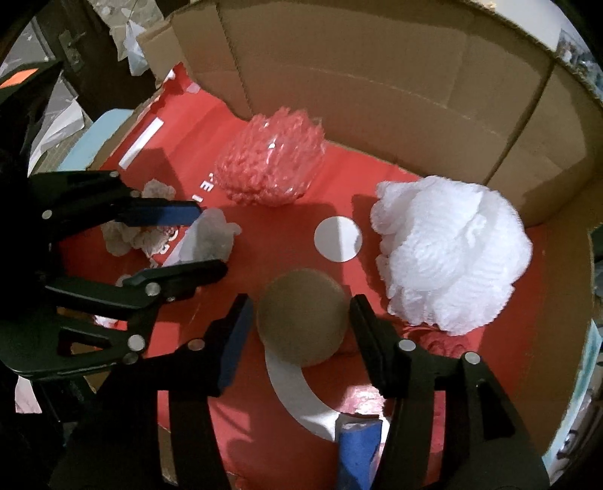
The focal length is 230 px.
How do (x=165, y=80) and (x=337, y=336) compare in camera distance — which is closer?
(x=337, y=336)

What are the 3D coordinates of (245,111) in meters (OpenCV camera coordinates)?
(-0.053, -0.126, 0.199)

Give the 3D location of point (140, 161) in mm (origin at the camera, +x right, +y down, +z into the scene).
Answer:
(-147, -73, 169)

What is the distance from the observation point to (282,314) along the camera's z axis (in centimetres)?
12.4

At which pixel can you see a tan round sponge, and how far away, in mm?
(302,317), 121 mm

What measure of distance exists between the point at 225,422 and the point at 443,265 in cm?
15.2

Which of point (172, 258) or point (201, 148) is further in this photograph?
point (201, 148)

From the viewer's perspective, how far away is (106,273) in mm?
151

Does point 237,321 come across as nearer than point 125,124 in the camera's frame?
Yes

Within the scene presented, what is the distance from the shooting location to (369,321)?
92 mm

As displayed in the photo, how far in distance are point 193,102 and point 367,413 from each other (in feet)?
0.955

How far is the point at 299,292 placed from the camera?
0.418 feet

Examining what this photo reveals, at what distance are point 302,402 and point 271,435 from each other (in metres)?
0.031

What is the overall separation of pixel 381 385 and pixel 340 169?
0.488 feet

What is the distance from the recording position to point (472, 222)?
0.079 meters

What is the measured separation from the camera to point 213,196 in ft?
0.581

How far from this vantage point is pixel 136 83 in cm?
77.4

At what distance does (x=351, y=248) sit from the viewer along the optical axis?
5.78 inches
